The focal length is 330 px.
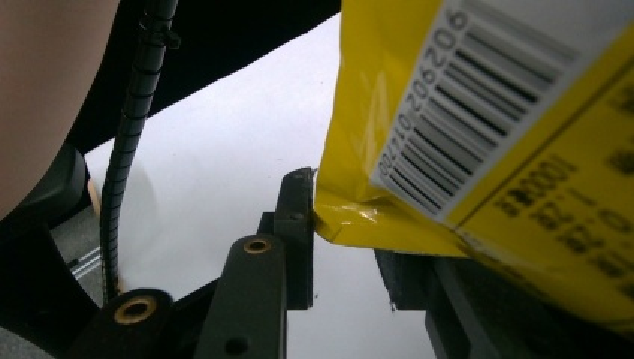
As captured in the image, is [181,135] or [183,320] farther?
[181,135]

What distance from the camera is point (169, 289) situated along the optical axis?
23.6 cm

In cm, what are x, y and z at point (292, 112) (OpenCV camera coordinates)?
(-2.5, -6.9, 33.8)

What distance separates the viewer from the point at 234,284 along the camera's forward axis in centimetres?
6.2

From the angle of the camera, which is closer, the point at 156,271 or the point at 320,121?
the point at 156,271

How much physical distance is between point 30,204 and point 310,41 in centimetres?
34.5

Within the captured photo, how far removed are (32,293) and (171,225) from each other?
0.137 metres

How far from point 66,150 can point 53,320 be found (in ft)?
0.543

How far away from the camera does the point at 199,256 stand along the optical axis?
0.248 meters

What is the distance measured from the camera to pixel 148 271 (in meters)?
0.250

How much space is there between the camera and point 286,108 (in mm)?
345

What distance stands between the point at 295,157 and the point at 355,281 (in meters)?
0.128

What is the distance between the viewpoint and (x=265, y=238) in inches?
2.97

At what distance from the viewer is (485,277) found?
6.3cm

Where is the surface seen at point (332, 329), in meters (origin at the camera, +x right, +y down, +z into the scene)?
(0.010, 0.090, 0.193)

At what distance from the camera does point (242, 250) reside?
7.2 centimetres

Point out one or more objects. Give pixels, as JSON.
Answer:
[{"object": "bag", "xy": [479, 127]}]

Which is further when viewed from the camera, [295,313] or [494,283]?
[295,313]
